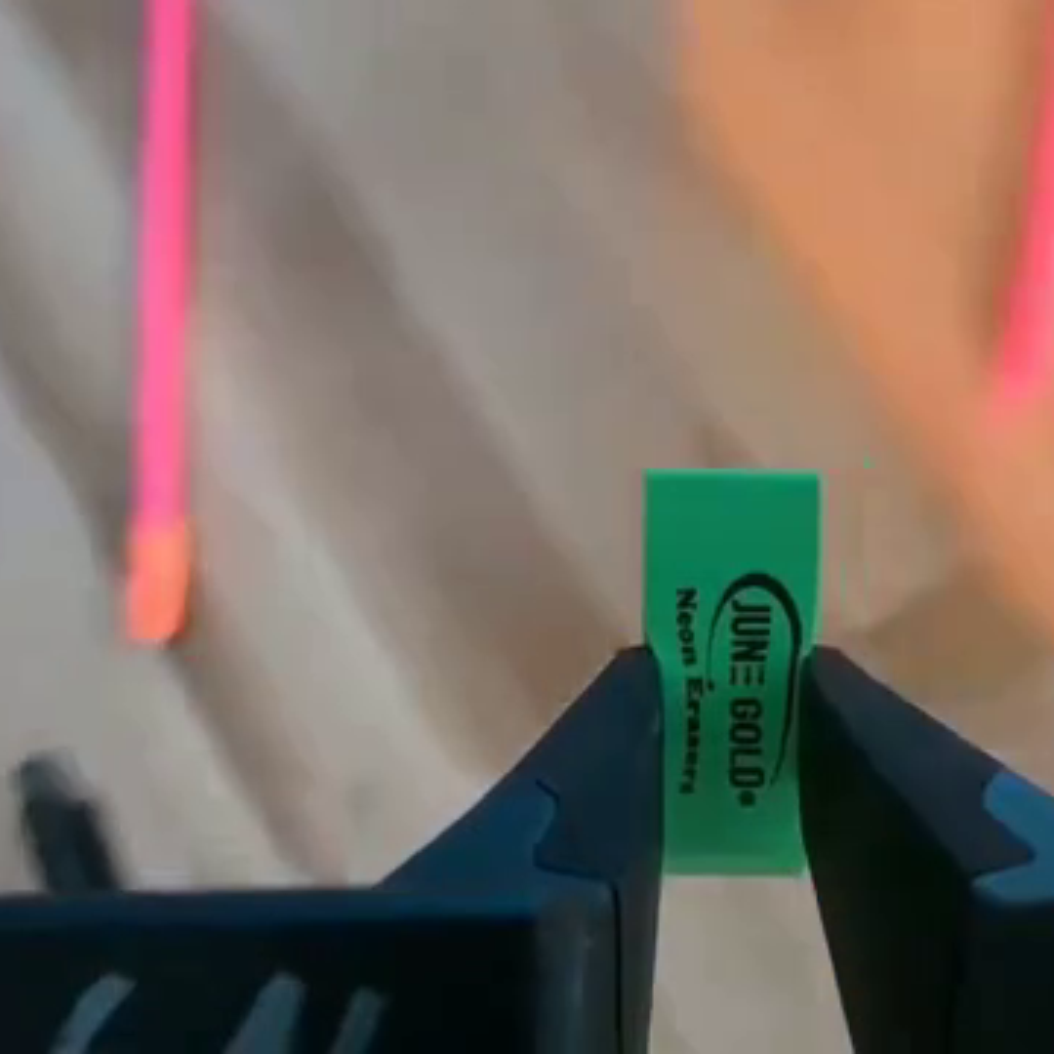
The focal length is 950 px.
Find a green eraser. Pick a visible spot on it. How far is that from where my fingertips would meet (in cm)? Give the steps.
Where the fingertips would meet: at (741, 690), depth ≈ 10.9 cm
Green eraser: at (736, 712), depth ≈ 10.1 cm
Ahead = object depth - fingertip depth = 10.1 - 10.9 = -0.8 cm
Right of the fingertips ≈ -0.1 cm
Down from the fingertips ≈ 0.1 cm
Distance = √(ahead² + right² + down²) = √((-0.8)² + (-0.1)² + 0.1²) = 0.8 cm
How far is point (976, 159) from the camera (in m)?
0.219
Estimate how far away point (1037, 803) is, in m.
0.070
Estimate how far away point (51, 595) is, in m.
0.207
